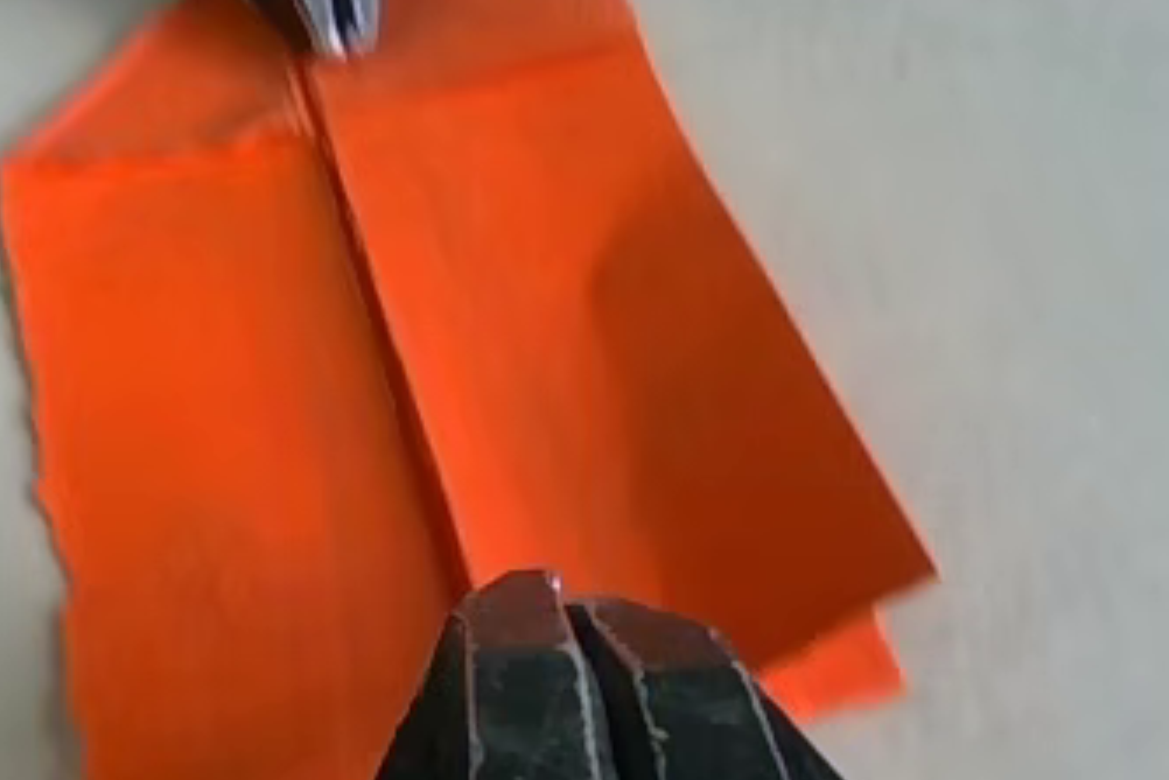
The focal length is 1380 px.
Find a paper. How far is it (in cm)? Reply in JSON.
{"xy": [390, 330], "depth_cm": 13.5}
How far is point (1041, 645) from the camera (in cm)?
12.1
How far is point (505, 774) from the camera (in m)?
0.069
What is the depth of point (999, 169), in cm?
14.4
